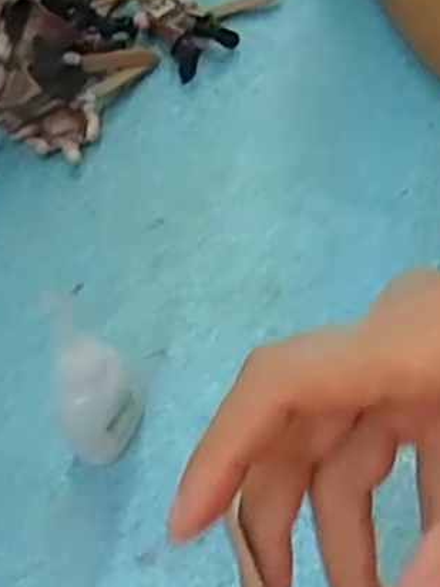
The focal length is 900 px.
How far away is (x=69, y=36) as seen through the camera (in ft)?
1.377

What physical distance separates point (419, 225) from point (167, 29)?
0.167m

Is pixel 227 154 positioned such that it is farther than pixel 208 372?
Yes

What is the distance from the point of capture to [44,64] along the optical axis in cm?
41.0

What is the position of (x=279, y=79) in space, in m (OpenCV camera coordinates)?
(0.031, -0.110, 0.453)

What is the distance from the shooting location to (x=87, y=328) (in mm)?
391

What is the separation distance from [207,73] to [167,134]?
0.046 metres

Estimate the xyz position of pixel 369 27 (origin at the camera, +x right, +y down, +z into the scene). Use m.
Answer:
(0.079, -0.140, 0.461)

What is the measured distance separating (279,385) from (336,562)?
0.193 feet

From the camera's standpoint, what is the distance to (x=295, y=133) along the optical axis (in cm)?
43.6

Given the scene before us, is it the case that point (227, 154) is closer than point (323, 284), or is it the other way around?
point (323, 284)

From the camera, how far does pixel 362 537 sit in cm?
22.7

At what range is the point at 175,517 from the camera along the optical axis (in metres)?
0.200

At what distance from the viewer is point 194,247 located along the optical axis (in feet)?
1.330

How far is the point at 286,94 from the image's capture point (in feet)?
1.472

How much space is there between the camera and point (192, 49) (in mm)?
451

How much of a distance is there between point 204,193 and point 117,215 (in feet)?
0.137

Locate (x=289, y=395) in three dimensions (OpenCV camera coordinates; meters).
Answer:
(0.014, 0.020, 0.191)

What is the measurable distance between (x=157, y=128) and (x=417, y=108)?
0.424ft

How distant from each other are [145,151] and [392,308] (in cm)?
26.2
